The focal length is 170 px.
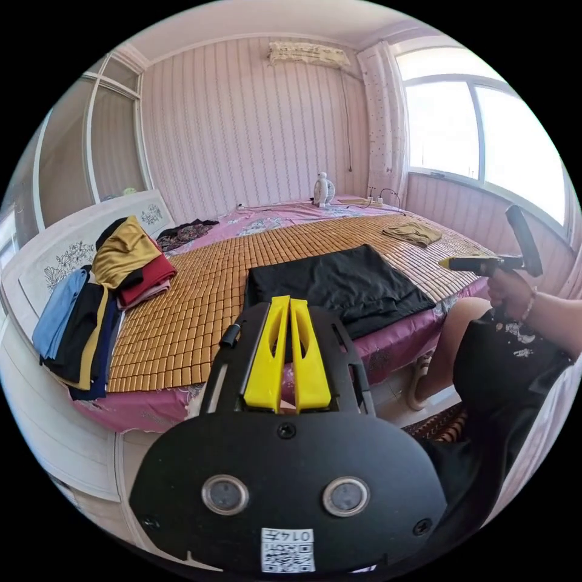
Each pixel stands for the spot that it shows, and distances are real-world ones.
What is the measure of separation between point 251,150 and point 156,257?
1.80m

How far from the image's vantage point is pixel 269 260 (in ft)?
2.19

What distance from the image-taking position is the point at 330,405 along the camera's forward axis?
0.06 metres

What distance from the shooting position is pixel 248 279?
0.55 metres

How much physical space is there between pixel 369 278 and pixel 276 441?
0.52 meters

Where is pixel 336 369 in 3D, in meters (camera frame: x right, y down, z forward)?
(0.020, 0.032, 0.071)

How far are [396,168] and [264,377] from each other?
2.34 m

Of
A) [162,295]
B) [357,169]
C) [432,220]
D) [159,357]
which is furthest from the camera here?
[357,169]

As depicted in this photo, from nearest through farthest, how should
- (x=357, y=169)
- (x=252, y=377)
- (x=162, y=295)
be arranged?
(x=252, y=377) → (x=162, y=295) → (x=357, y=169)

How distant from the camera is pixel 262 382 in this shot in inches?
2.59

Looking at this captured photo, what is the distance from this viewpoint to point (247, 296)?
48.1 cm

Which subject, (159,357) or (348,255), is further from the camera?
(348,255)

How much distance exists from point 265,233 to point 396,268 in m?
0.74

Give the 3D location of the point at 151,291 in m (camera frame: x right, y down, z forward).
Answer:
(-0.554, -0.022, 0.533)

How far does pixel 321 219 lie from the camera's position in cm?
109.5

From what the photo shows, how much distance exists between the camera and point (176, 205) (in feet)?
5.35

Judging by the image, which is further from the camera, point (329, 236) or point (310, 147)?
point (310, 147)

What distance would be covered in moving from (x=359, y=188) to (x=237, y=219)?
1829 mm

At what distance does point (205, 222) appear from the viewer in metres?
1.45

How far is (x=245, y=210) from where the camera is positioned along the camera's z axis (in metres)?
1.72

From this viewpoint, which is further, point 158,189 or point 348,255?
point 158,189

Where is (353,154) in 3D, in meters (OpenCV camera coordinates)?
(0.826, -1.930, 1.753)

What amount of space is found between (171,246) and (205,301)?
0.94 metres
